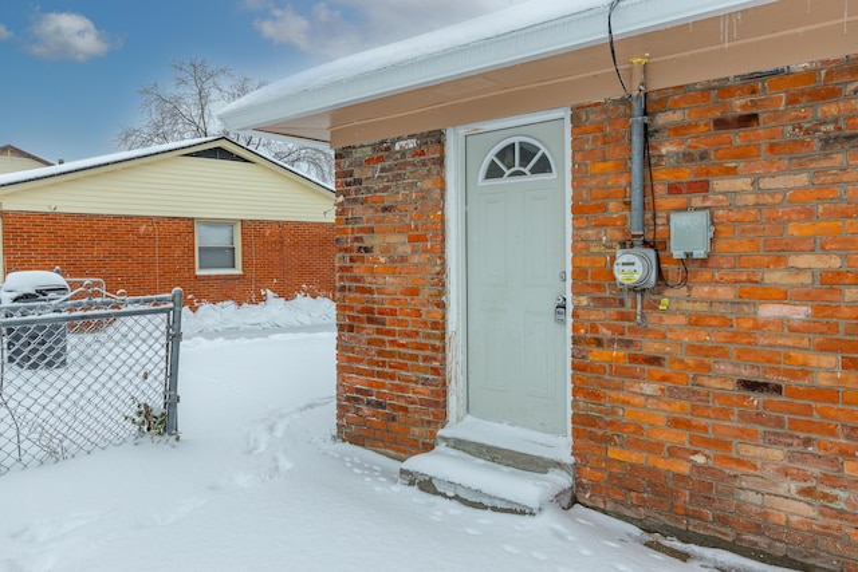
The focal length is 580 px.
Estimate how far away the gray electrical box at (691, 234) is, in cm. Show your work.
Edges: (691, 209), (691, 258)
Physical size ≈ 24.1 cm
Size in the image = 258 − 209 = 49 px
Distance = focal length × physical size ÷ size in the image = 580 × 24.1 ÷ 49 = 285.3 cm
